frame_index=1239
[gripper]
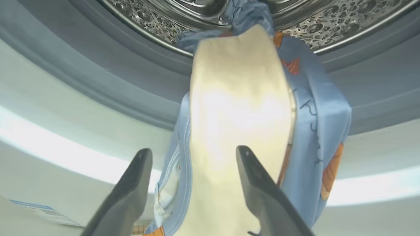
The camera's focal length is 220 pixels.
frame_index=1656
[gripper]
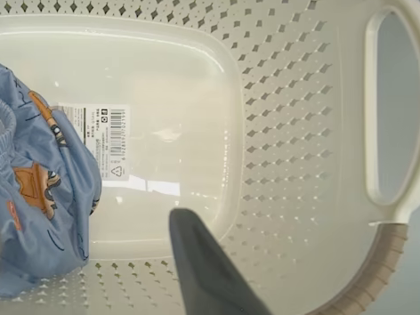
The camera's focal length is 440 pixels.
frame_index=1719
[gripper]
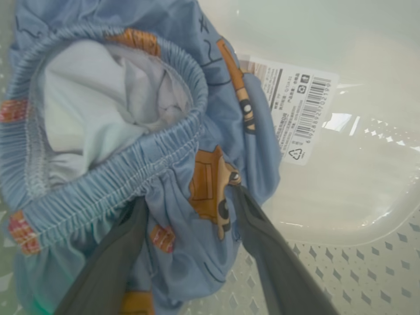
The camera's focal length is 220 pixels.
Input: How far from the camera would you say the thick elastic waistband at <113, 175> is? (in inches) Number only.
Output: 3.1
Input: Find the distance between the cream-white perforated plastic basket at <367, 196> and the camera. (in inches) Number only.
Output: 6.3
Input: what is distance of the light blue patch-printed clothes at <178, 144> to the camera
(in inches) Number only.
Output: 3.3
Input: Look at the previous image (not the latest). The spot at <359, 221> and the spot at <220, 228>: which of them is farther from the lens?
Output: spot at <220, 228>
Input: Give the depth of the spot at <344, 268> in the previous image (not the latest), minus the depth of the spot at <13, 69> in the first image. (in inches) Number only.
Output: 4.6
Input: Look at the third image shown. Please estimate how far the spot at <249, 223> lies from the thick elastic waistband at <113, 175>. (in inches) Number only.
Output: 2.1
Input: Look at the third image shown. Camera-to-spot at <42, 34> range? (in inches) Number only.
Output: 3.0
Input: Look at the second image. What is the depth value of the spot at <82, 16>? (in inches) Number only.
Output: 12.1
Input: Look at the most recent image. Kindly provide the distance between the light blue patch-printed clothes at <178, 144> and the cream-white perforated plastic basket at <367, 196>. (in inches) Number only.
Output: 5.8
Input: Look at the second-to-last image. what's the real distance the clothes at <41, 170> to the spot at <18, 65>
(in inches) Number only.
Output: 3.9
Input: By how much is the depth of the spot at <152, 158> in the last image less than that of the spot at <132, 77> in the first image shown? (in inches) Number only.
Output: 2.0
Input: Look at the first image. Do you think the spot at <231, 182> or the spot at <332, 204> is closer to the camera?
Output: spot at <231, 182>
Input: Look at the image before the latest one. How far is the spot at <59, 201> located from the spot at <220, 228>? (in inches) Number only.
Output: 4.9
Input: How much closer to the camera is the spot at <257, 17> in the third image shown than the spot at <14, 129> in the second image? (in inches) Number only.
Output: 4.9
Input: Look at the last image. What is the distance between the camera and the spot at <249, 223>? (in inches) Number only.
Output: 3.2
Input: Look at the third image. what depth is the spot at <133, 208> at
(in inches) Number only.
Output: 3.3
